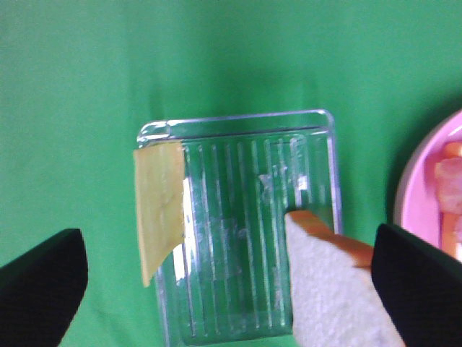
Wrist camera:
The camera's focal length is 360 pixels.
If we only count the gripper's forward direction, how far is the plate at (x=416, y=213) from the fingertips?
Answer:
144 mm
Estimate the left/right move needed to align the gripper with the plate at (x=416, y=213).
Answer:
Right: 148 mm
